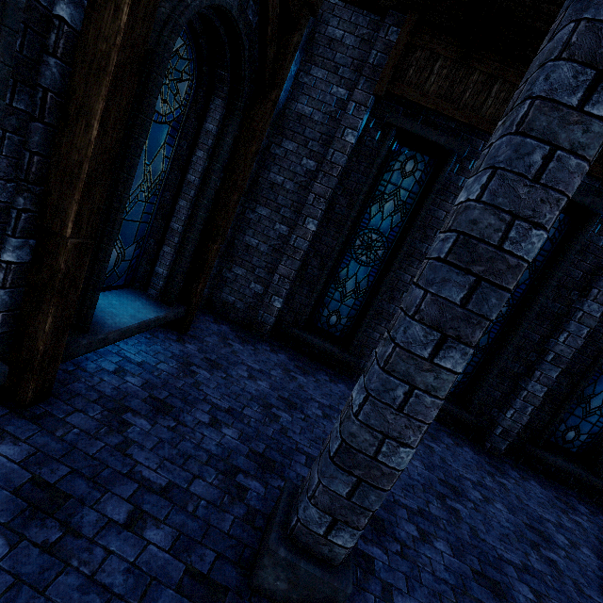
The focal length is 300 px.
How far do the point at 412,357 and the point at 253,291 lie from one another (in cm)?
558

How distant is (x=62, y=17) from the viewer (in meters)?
2.20

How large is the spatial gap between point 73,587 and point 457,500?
4.95 m

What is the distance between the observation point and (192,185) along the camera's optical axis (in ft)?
15.4

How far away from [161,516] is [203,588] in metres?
0.67

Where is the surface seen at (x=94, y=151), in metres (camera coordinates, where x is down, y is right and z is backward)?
(-1.24, -1.71, -2.49)

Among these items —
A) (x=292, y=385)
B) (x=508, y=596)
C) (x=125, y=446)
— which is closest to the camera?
(x=125, y=446)

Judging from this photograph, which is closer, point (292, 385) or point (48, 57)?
point (48, 57)

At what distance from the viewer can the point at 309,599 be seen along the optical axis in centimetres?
235

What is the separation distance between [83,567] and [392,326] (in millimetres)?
2827

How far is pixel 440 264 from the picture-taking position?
193 cm

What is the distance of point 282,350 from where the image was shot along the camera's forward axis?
7.21 m

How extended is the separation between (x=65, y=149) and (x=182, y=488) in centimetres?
326

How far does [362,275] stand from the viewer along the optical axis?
7168 millimetres

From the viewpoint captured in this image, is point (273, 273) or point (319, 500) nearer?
point (319, 500)

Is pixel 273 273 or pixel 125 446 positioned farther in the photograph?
pixel 273 273

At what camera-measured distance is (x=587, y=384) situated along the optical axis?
6.72 metres

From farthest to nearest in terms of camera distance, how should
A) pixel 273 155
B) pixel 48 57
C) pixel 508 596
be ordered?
pixel 273 155, pixel 508 596, pixel 48 57

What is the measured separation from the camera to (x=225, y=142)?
4617 mm

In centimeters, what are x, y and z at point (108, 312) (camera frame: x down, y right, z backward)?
(15, -267, -418)

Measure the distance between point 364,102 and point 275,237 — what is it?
10.8 feet

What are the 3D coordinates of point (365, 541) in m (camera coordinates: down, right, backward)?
(2.66, 0.70, -3.34)

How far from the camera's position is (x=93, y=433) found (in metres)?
3.14
